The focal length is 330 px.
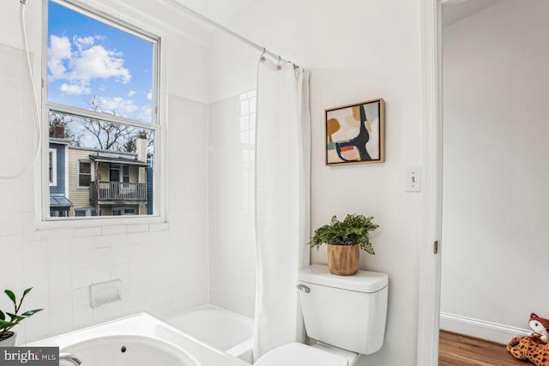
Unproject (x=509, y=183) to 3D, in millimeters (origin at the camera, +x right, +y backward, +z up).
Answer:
(1886, -2613, -7)

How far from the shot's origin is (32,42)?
183 centimetres

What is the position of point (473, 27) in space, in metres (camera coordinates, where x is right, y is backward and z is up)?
(1.70, -2.79, 1.34)

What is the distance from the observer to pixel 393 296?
166 centimetres

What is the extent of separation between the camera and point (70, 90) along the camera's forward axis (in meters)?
2.05

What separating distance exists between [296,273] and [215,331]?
1105mm

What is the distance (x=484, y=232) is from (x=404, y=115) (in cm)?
171

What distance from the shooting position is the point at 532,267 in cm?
250

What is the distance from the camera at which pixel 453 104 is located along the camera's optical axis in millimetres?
2918

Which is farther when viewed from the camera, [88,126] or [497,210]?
[497,210]

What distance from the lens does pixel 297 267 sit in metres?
1.81

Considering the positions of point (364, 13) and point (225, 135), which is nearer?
point (364, 13)

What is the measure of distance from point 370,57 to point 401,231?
3.12ft

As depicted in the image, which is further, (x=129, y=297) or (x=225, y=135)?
(x=225, y=135)

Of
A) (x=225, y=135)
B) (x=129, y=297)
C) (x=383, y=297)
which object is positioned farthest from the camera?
(x=225, y=135)

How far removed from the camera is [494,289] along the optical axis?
8.73ft

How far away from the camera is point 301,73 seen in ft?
6.41

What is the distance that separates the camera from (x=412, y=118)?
5.32ft

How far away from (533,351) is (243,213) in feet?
7.40

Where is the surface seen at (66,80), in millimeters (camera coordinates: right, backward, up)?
(-1304, -2037, 645)

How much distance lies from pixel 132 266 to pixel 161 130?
1.01 m

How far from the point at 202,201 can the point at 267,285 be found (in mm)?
1136

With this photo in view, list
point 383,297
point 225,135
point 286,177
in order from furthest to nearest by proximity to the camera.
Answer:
1. point 225,135
2. point 286,177
3. point 383,297
